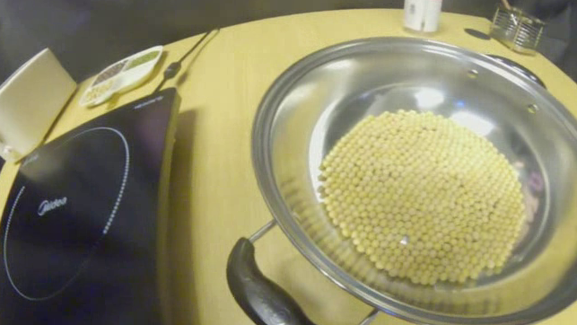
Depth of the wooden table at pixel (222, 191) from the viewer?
About 26.6 cm.

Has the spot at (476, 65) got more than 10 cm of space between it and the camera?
Yes.

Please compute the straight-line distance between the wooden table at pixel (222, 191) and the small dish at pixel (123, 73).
About 40.5 cm.

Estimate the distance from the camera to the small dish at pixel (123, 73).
About 46.8 cm.

